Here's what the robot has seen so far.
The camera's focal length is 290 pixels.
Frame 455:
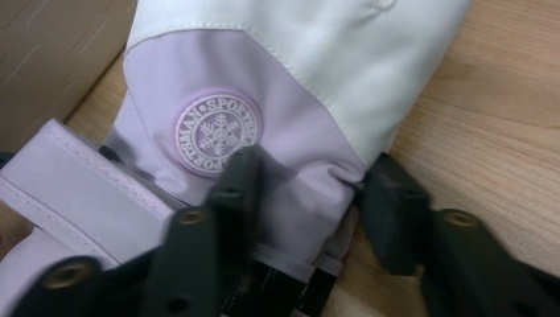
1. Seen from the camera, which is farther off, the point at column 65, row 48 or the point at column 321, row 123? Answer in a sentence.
The farther one is the point at column 65, row 48.
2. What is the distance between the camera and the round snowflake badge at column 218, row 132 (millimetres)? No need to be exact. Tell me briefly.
Roughly 91 mm.
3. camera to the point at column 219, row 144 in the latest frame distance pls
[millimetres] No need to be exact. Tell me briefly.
Close to 93 mm.
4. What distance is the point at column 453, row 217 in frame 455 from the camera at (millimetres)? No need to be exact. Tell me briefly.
About 69 mm from the camera.
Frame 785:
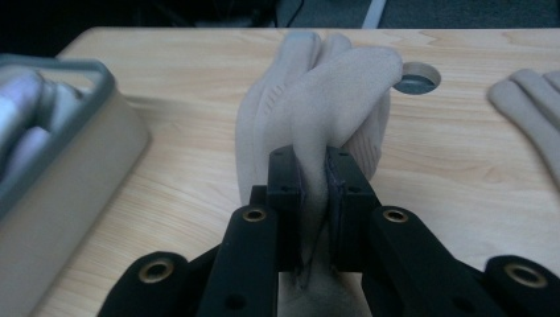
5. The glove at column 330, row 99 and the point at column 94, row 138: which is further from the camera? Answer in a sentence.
The point at column 94, row 138 is the more distant one.
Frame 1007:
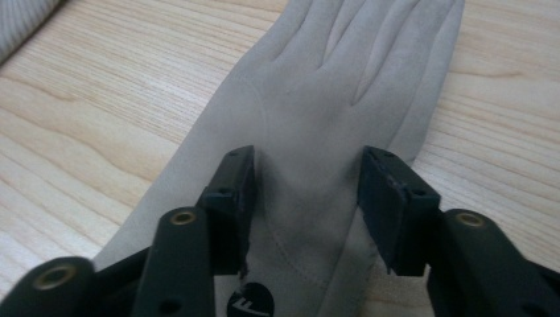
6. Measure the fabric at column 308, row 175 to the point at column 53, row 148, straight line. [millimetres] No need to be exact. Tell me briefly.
Around 112 mm, point to point.
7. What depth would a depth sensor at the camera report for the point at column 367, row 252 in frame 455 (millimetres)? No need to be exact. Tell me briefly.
Maybe 108 mm.
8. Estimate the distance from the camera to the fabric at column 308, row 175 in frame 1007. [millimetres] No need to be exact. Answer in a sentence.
The fabric at column 308, row 175 in frame 1007 sits about 96 mm away.
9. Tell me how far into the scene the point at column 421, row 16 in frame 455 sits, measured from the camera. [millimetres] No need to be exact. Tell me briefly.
77 mm from the camera.
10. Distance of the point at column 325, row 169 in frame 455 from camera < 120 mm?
yep
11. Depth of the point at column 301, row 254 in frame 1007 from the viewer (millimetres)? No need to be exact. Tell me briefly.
89 mm, roughly.
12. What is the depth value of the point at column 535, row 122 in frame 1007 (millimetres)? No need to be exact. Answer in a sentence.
Its depth is about 119 mm.
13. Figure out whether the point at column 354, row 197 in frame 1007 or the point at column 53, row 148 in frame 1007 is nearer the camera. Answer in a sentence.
The closer one is the point at column 354, row 197 in frame 1007.
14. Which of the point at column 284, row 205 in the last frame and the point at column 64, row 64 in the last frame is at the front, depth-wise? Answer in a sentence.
The point at column 284, row 205 in the last frame is closer to the camera.
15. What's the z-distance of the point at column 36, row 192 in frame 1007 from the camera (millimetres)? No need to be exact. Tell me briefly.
About 117 mm from the camera.
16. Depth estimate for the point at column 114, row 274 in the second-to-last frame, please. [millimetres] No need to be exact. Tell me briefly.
234 mm or so.
